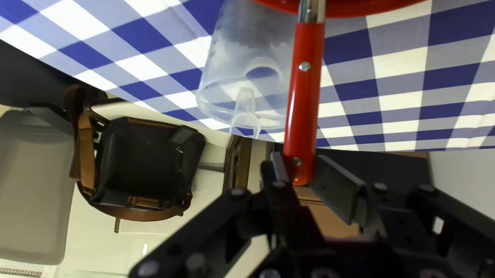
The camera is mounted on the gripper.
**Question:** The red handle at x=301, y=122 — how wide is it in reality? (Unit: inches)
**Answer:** 0.6 in

